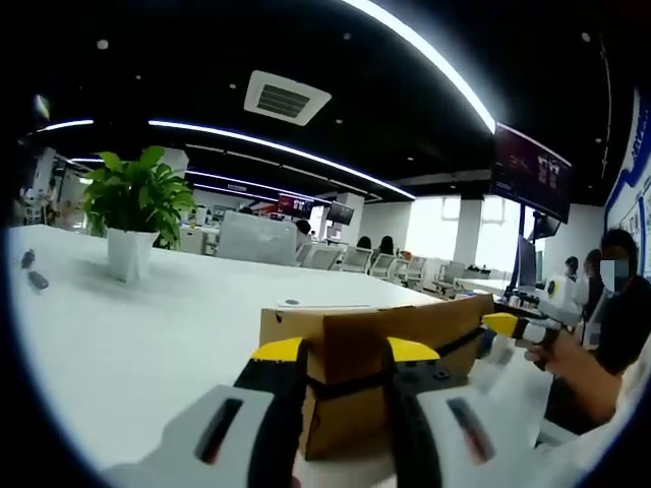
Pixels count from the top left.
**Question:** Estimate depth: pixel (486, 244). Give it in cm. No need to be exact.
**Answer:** Roughly 413 centimetres from the viewpoint.

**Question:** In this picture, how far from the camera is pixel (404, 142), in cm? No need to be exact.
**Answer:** I'd say 321 centimetres.

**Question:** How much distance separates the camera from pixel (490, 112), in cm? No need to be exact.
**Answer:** Close to 163 centimetres.

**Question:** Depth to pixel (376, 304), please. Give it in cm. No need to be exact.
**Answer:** Roughly 70 centimetres from the viewpoint.

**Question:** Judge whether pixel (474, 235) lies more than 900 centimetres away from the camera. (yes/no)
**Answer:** No

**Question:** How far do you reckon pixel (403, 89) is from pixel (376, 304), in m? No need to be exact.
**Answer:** Estimated: 2.42 metres.

